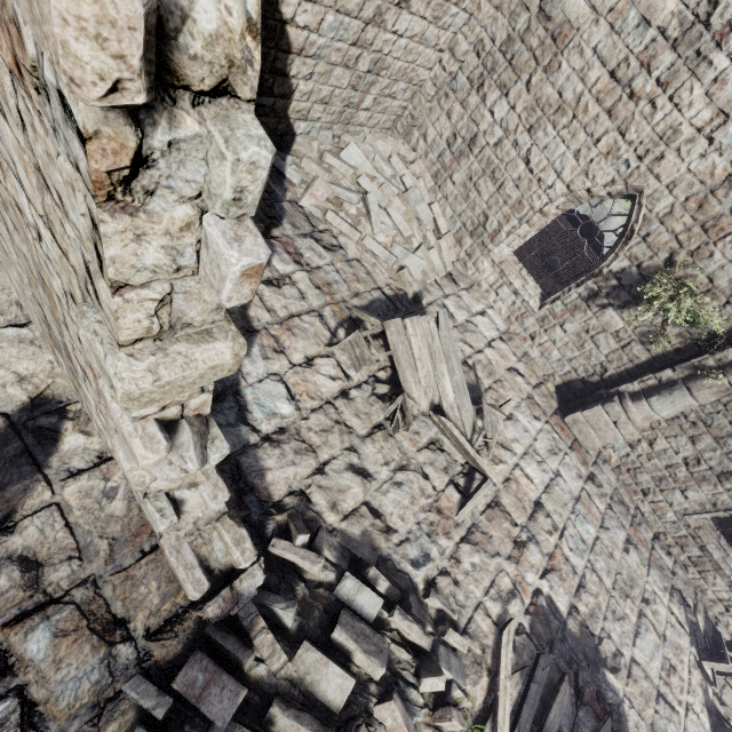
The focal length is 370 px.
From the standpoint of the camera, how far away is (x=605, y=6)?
6977 millimetres

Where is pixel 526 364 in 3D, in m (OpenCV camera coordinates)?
(4.45, -0.05, 10.13)

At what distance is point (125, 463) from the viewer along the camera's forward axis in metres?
3.18

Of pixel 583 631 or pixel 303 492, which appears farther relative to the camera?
pixel 583 631

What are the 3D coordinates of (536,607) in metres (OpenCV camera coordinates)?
(3.09, 4.37, 6.62)

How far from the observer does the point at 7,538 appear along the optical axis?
3668mm

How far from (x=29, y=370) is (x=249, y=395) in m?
2.60

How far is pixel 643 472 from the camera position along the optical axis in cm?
955

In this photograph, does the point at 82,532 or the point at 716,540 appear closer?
the point at 82,532

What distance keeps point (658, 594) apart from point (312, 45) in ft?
45.9

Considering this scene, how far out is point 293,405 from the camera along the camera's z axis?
5945 mm

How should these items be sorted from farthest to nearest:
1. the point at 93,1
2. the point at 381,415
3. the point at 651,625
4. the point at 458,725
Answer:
1. the point at 651,625
2. the point at 381,415
3. the point at 458,725
4. the point at 93,1

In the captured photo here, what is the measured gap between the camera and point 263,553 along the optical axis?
4750 mm

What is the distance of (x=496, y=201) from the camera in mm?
9531

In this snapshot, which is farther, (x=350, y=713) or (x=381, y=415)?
(x=381, y=415)

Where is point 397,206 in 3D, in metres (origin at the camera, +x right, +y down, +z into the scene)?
(0.76, -3.86, 8.85)

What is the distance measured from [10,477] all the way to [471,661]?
6.50m

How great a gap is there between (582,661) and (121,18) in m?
9.59

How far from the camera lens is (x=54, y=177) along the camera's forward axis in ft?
5.17

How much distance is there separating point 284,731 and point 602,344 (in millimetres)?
9624

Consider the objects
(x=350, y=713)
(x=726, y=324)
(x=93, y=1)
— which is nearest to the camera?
(x=93, y=1)

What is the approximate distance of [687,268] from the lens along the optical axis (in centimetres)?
746

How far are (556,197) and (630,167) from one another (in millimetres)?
1458
